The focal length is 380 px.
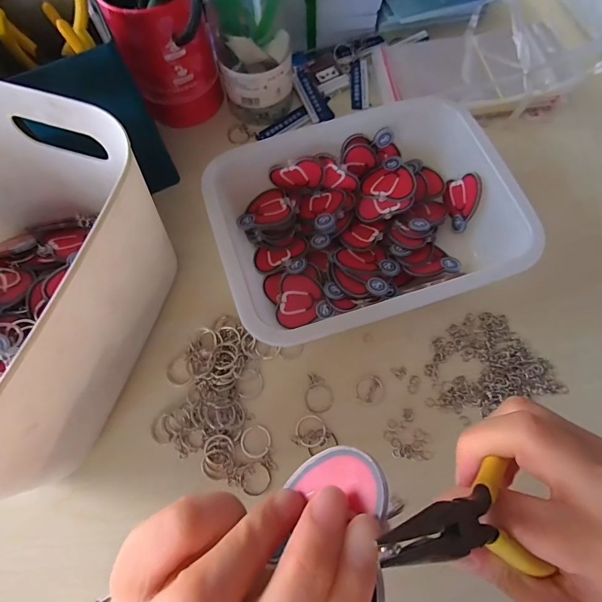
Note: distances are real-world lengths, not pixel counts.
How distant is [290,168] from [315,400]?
0.207 m

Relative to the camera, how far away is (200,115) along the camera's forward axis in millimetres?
407

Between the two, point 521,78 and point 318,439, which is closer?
point 318,439

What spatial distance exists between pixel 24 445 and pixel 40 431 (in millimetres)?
10

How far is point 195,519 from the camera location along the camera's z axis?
11.8cm

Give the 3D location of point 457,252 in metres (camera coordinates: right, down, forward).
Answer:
(0.153, -0.048, 0.369)

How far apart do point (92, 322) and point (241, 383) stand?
0.131m

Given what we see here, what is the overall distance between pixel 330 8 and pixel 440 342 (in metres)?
0.378

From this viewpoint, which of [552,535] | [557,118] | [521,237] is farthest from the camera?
[557,118]

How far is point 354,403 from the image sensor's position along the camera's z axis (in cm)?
31.7

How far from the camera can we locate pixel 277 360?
33.1 centimetres

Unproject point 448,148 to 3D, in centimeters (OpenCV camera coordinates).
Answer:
(13.9, -14.4, 35.5)

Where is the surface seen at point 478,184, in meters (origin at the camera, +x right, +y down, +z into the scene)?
(0.154, -0.101, 0.328)

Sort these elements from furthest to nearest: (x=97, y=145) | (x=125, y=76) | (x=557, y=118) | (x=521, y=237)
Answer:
(x=557, y=118), (x=125, y=76), (x=521, y=237), (x=97, y=145)

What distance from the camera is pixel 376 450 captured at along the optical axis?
0.998 feet

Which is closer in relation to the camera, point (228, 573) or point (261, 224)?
point (228, 573)

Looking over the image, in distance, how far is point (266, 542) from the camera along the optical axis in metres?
0.114

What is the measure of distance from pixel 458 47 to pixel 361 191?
0.247 metres

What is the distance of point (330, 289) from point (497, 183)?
0.168 m

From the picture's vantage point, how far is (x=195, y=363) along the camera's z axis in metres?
0.327

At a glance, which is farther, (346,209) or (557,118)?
(557,118)

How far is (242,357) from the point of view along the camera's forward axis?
321 millimetres

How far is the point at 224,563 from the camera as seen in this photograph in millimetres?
104
